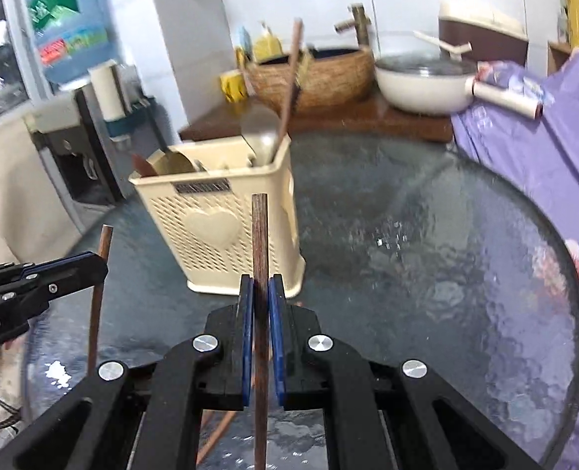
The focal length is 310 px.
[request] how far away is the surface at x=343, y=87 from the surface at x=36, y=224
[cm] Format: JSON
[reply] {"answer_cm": 115.0}
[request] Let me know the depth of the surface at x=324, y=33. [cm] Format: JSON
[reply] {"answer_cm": 94.7}
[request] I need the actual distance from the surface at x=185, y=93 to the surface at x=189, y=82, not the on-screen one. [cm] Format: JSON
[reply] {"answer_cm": 4.6}
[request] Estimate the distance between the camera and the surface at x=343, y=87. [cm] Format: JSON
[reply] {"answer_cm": 72.1}
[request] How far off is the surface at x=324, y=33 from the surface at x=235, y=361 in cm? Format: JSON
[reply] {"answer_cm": 117.3}
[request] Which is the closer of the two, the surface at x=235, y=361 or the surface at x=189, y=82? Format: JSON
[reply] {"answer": "surface at x=235, y=361"}
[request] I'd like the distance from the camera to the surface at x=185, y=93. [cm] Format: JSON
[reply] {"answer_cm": 89.1}
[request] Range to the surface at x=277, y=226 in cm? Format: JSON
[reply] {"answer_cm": 26.4}
